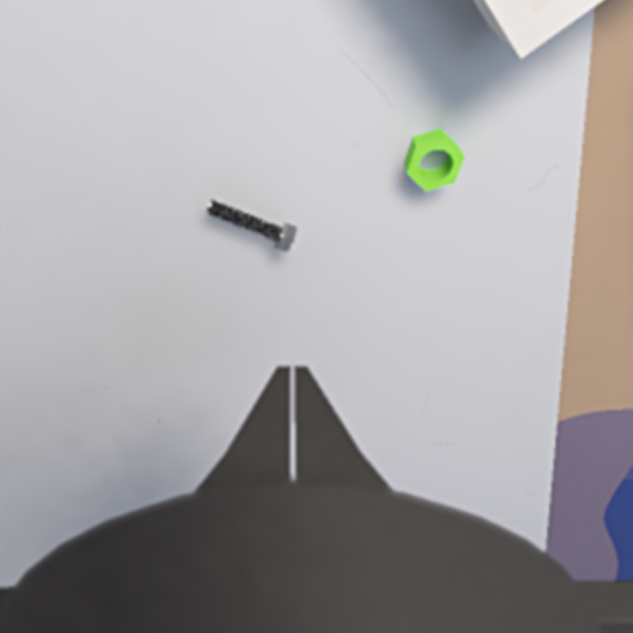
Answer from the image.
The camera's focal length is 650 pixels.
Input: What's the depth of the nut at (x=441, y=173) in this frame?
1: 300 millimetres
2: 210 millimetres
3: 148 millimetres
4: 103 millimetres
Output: 2
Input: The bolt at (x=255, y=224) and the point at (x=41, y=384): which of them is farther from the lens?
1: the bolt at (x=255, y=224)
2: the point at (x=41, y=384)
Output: 2
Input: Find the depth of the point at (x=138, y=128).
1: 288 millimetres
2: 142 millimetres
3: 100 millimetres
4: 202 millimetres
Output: 4
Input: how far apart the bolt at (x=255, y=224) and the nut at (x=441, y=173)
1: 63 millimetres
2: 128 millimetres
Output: 1
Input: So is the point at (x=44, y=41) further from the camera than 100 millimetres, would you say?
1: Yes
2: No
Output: 1
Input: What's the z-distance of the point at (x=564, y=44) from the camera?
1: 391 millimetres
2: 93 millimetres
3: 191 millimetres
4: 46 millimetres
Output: 3
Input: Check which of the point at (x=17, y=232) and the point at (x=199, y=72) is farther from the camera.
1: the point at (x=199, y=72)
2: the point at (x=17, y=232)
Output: 2
